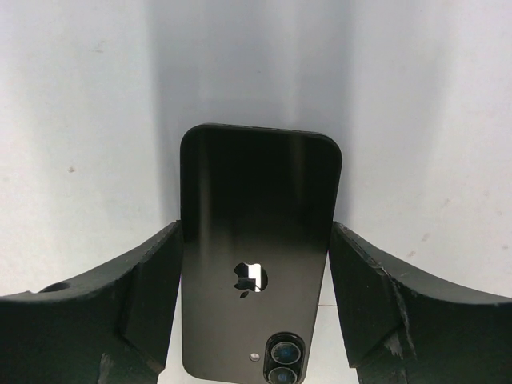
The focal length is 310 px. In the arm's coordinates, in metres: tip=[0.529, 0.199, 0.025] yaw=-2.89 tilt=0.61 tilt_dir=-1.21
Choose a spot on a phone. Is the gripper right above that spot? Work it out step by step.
Phone: at (260, 186)
Going straight down, the gripper lands at: (257, 229)
Gap right in the image ≈ 0.002 m
Gap up in the image ≈ 0.022 m
Image right, in the arm's axes = (cos(yaw), sin(yaw)) = (cos(-2.89), sin(-2.89)) = (-0.969, -0.249)
Image up, in the arm's axes = (-sin(yaw), cos(yaw)) = (0.249, -0.969)
Move = gap right * image right + gap up * image up = 0.002 * (-0.969, -0.249) + 0.022 * (0.249, -0.969) = (0.004, -0.022) m
New position = tip + move = (0.529, 0.199) + (0.004, -0.022) = (0.533, 0.177) m
Length of the move = sqrt(0.004^2 + (-0.022)^2) = 0.022 m
Lined up (within 0.02 m)? 0.022 >= 0.02, so no
